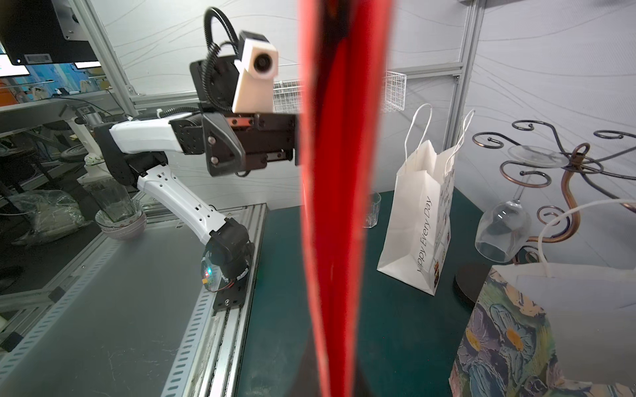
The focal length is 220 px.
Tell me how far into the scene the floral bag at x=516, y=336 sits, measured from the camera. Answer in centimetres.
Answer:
23.5 centimetres or so.
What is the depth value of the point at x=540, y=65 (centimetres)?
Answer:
Around 51.9 centimetres.
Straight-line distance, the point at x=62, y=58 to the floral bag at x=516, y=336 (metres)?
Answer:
Somewhere around 1.096 metres.
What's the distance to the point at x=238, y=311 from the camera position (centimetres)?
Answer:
The camera is 51.7 centimetres from the point at x=238, y=311.
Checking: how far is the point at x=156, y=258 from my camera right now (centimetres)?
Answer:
The depth is 67.2 centimetres.
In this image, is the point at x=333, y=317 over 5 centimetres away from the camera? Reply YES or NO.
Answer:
YES
